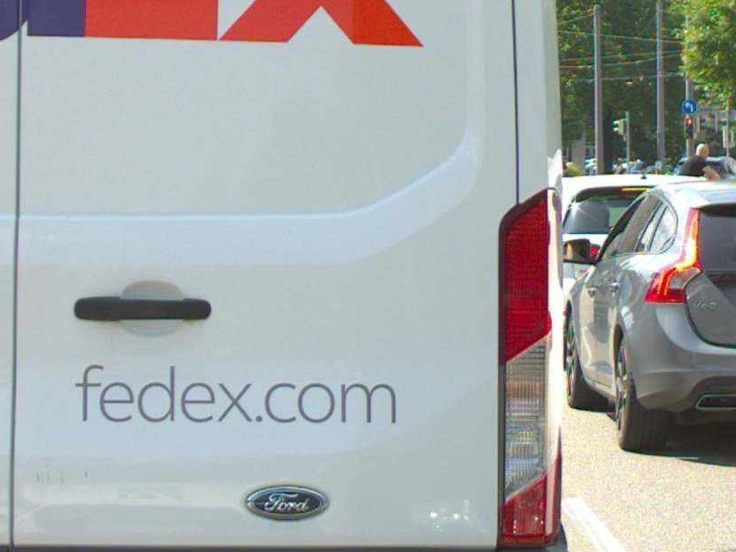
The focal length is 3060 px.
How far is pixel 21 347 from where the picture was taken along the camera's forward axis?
530 centimetres

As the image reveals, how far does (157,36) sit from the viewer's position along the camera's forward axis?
532 cm

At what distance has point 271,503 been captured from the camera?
17.3ft

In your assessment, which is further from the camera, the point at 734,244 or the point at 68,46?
the point at 734,244

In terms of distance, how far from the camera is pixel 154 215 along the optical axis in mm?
5290

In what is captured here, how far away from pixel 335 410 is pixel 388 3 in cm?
71

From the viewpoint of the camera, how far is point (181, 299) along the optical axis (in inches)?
208

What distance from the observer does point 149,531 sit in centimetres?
525

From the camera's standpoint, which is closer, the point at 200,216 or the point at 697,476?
the point at 200,216

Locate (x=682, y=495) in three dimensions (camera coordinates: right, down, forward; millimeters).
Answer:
(1476, 1025, 14463)

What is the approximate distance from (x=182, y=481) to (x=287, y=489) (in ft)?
0.59

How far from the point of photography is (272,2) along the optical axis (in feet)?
17.4

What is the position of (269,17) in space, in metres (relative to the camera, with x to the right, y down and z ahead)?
(-0.17, -0.45, 5.34)

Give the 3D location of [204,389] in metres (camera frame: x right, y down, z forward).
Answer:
(-0.28, 0.20, 5.29)

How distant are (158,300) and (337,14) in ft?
1.92

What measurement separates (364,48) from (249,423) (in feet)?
2.23

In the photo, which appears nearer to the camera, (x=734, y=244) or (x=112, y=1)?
(x=112, y=1)

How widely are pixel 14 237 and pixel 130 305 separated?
24cm

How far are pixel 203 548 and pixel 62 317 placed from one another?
18.4 inches

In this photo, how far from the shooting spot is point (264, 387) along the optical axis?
17.4 feet

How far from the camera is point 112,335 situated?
5.31 meters
